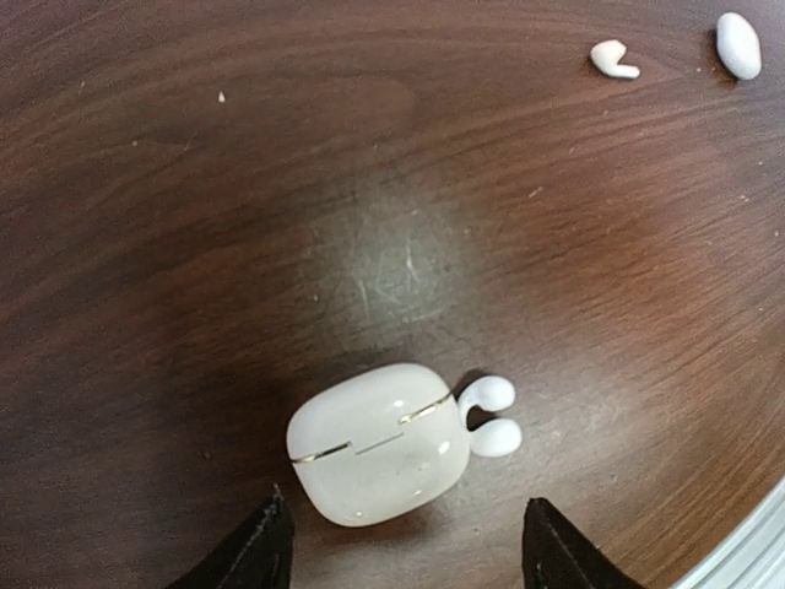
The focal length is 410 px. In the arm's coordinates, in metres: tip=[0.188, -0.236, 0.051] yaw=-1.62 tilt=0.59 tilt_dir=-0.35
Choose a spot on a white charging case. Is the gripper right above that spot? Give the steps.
White charging case: at (377, 444)
Spot straight below the gripper: (393, 495)
Offset right in the image ≈ -0.006 m
Offset up in the image ≈ 0.016 m
Image right, in the arm's axes = (cos(yaw), sin(yaw)) = (cos(-1.62), sin(-1.62)) = (-0.049, -0.999)
Image up, in the arm's axes = (-sin(yaw), cos(yaw)) = (0.999, -0.049)
Move = offset right * image right + offset up * image up = -0.006 * (-0.049, -0.999) + 0.016 * (0.999, -0.049) = (0.016, 0.005) m
Target = tip + move = (0.188, -0.236) + (0.016, 0.005) = (0.204, -0.231) m
Distance to move = sqrt(0.016^2 + 0.005^2) = 0.017 m
Lined up (within 0.02 m)? 0.017 < 0.02, so yes
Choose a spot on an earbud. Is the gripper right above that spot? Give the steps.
Earbud: at (497, 438)
Spot straight below the gripper: (393, 495)
Offset right in the image ≈ 0.036 m
Offset up in the image ≈ 0.014 m
Image right, in the arm's axes = (cos(yaw), sin(yaw)) = (cos(-1.62), sin(-1.62)) = (-0.049, -0.999)
Image up, in the arm's axes = (-sin(yaw), cos(yaw)) = (0.999, -0.049)
Move = offset right * image right + offset up * image up = 0.036 * (-0.049, -0.999) + 0.014 * (0.999, -0.049) = (0.012, -0.037) m
Target = tip + move = (0.188, -0.236) + (0.012, -0.037) = (0.200, -0.273) m
Distance to move = sqrt(0.012^2 + (-0.037)^2) = 0.039 m
Lined up (within 0.02 m)? 0.039 >= 0.02, so no
